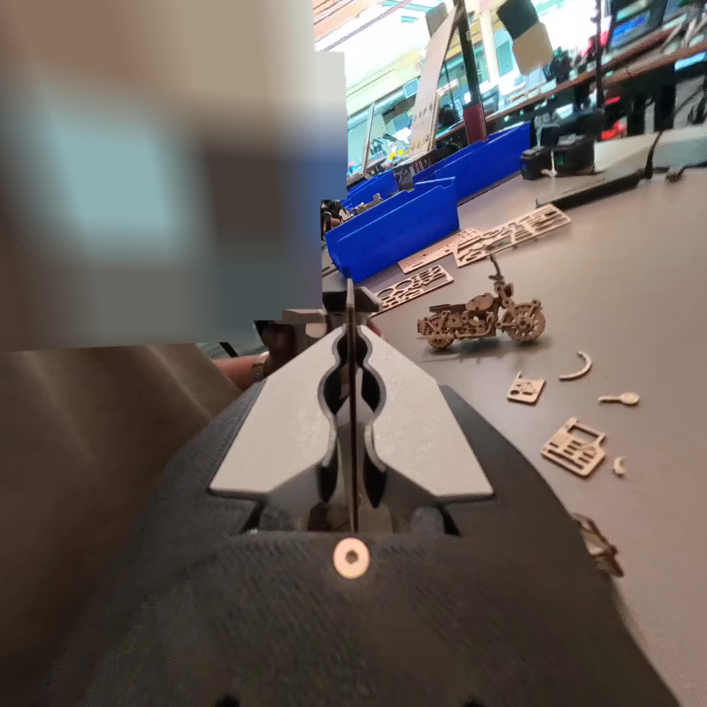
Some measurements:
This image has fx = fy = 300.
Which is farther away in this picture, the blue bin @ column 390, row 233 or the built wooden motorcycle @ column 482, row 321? blue bin
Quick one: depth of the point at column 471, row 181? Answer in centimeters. 84.4
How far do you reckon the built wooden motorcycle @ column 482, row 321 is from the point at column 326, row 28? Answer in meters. 6.990
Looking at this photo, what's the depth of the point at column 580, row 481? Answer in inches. 7.1
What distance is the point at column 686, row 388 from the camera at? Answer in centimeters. 19.4
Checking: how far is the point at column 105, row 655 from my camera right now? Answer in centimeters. 4.1
